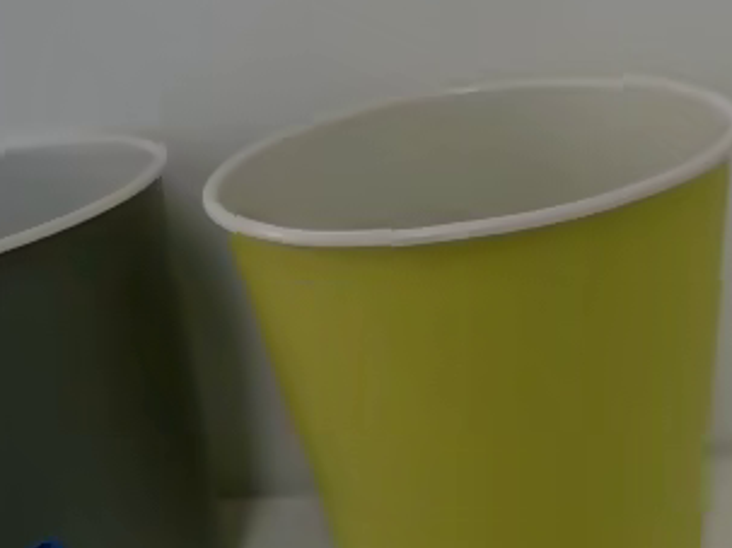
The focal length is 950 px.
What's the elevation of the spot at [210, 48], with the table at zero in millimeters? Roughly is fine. It's 267 mm up.
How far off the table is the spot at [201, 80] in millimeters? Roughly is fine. It's 253 mm up.
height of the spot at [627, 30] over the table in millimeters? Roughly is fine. Its height is 248 mm.
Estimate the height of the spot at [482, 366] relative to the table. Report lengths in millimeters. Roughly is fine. Its height is 180 mm.
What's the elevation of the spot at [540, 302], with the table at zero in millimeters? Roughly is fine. Its height is 200 mm.
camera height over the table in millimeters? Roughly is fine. It's 323 mm up.
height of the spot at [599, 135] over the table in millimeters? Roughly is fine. It's 207 mm up.
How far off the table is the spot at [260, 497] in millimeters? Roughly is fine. Its height is 0 mm.
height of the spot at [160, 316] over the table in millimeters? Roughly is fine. It's 169 mm up.
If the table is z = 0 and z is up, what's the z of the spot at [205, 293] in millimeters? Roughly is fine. It's 139 mm up.
